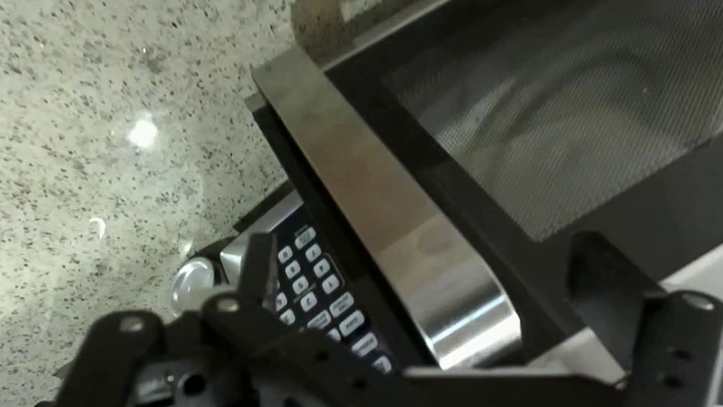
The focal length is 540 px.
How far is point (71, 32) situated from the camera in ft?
0.974

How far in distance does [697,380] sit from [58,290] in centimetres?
43.1

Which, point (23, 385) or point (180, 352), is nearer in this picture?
point (180, 352)

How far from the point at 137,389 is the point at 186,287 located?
1.187 ft

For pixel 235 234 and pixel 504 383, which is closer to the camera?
pixel 504 383

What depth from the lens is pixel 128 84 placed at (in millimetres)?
331

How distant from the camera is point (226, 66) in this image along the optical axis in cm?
35.4

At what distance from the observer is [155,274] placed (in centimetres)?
44.3

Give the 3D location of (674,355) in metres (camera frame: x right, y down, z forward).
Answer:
(0.054, 0.026, 0.097)

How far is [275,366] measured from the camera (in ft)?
0.294

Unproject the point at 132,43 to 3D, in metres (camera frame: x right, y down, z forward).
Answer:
(-0.138, -0.097, 0.316)

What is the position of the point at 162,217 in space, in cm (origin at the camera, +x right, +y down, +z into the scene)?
(-15.4, 1.1, 40.8)

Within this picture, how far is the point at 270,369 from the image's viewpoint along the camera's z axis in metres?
0.091

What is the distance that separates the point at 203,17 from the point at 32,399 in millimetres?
382

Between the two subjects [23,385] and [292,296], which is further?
[23,385]

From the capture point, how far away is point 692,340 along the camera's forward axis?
0.103m

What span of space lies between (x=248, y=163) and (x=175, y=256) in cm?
10.4

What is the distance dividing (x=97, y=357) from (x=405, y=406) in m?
0.056

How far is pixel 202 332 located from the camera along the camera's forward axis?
11.0 centimetres

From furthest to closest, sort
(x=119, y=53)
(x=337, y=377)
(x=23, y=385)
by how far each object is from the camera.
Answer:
1. (x=23, y=385)
2. (x=119, y=53)
3. (x=337, y=377)

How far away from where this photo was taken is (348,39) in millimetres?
385

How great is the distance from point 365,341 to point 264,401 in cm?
23.1

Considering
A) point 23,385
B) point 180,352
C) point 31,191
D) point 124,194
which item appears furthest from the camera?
point 23,385
